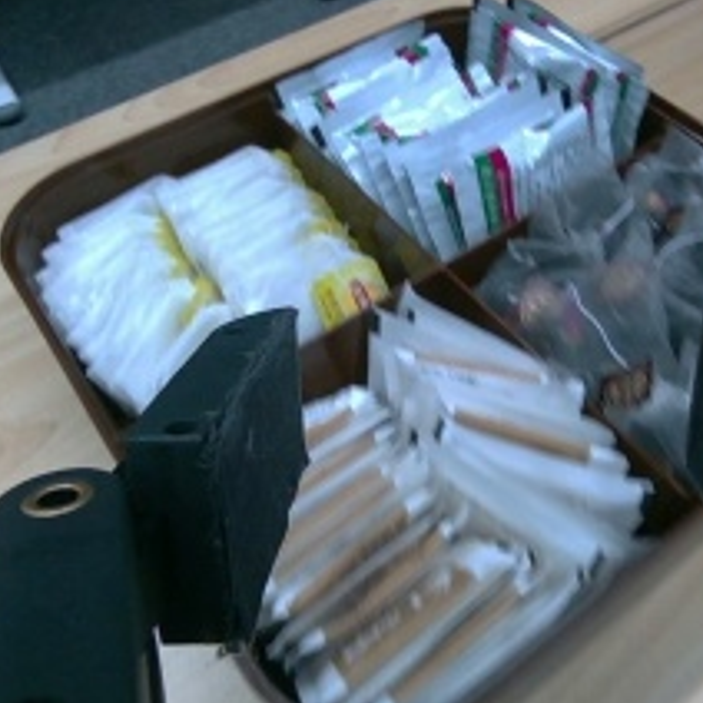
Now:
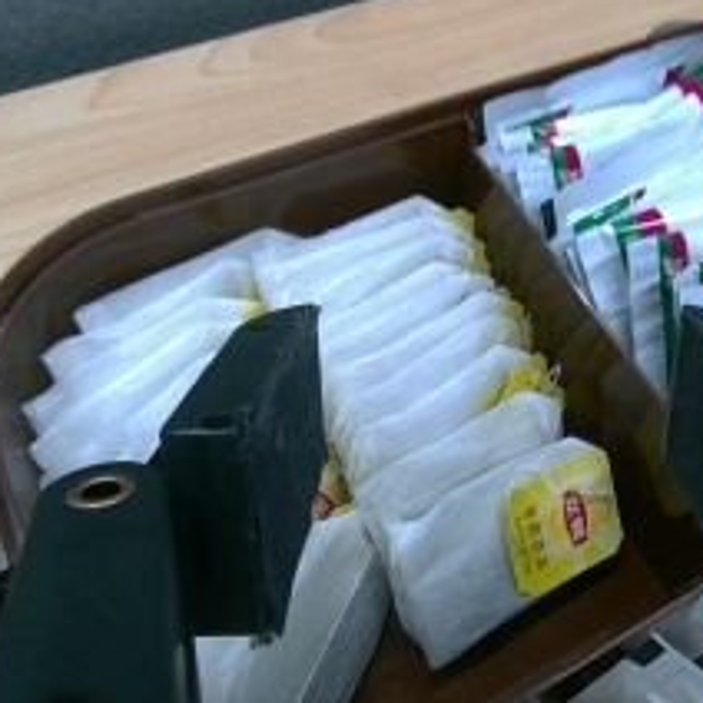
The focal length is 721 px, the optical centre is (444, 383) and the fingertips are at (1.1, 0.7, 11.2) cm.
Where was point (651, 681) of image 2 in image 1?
[385, 340]
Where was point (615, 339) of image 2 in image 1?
[375, 201]
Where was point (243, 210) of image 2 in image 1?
[143, 165]
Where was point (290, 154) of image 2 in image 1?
[161, 129]
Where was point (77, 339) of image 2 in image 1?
[58, 243]
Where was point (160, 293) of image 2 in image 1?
[103, 217]
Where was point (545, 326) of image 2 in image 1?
[339, 205]
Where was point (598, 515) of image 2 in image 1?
[376, 295]
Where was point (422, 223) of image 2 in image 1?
[255, 160]
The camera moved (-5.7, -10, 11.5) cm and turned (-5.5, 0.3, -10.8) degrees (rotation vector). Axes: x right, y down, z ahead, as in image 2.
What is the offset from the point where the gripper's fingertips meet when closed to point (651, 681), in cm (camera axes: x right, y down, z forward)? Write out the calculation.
In image 1: (385, 340)
Lens distortion: small
With the camera's turn undone = (385, 340) rotated by (5.5, -0.3, 10.8) degrees = (396, 259)
Shift in y = 259 - 681 = -422 px
Pixels from centre = 259 - 383 = -124 px
Depth = (focal length · move down - pixels from centre · move ahead) / shift = (721 · (-10) - (-124) · 11.5) / (-422) = (-7210 - (-1426)) / (-422) = -5784 / (-422) = 13.7 cm
Right of the camera = (x - centre x) · depth / focal length = (651 - 444) · 13.7 / 721 = 3.9 cm
Down from the camera = (y - centre y) · depth / focal length = (681 - 383) · 13.7 / 721 = 5.7 cm
Offset = (right, down, depth) - fingertips = (3.9, 5.7, 13.7) - (1.1, 0.7, 11.2) = (2.8, 5.0, 2.5) cm
Between the fingers? no
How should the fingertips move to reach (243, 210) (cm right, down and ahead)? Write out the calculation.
In image 1: (143, 165)
Lens distortion: small
With the camera's turn undone = (143, 165) rotated by (5.5, -0.3, 10.8) degrees = (182, 31)
Shift in y = 31 - 210 = -179 px
Pixels from centre = 31 - 383 = -352 px
Depth = (focal length · move down - pixels from centre · move ahead) / shift = (721 · (-10) - (-352) · 11.5) / (-179) = (-7210 - (-4048)) / (-179) = -3162 / (-179) = 17.7 cm
Right of the camera = (x - centre x) · depth / focal length = (243 - 444) · 17.7 / 721 = -4.9 cm
Down from the camera = (y - centre y) · depth / focal length = (210 - 383) · 17.7 / 721 = -4.2 cm
Offset = (right, down, depth) - fingertips = (-4.9, -4.2, 17.7) - (1.1, 0.7, 11.2) = (-6.0, -4.9, 6.5) cm
Between the fingers? no
